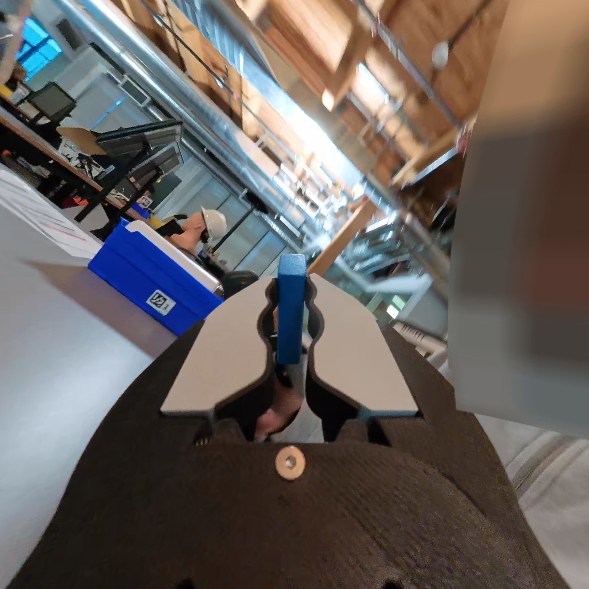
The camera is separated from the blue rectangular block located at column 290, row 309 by 132 millimeters.
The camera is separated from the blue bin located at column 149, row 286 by 439 millimeters.
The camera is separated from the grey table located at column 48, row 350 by 205 millimeters.
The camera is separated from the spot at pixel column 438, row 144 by 2548 millimeters.
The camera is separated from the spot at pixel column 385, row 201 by 2839 millimeters.
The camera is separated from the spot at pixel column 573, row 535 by 162 millimeters.
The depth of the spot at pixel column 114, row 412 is 63 millimeters.
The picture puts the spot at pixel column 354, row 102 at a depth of 2930 millimeters.
